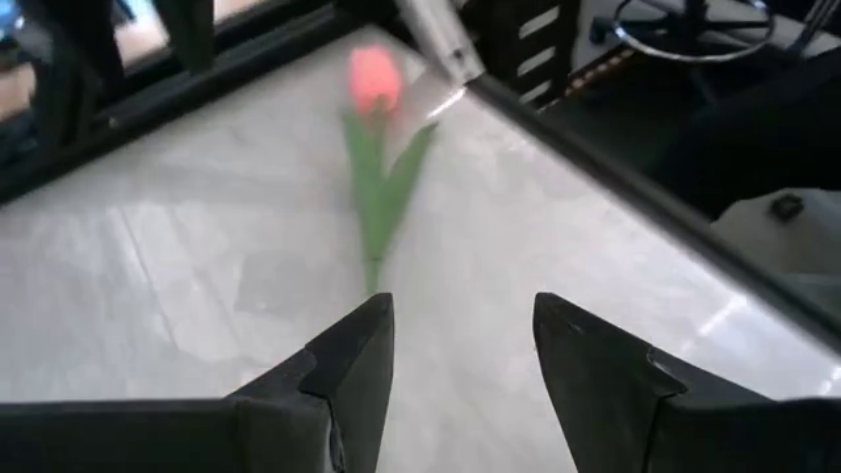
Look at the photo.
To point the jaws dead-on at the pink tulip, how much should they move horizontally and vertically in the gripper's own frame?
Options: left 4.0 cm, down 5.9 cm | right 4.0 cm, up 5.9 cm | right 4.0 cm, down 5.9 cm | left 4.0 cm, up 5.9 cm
left 4.0 cm, up 5.9 cm
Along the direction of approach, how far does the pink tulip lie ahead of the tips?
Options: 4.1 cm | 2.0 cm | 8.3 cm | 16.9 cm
16.9 cm
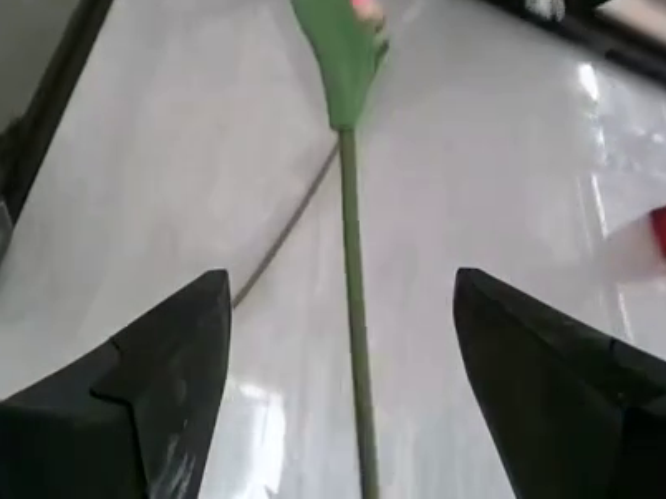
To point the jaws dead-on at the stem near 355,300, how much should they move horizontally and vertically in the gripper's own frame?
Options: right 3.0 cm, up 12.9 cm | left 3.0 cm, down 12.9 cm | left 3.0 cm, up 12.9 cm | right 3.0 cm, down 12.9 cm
right 3.0 cm, down 12.9 cm
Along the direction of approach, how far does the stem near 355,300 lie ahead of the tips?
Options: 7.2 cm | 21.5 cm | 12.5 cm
21.5 cm
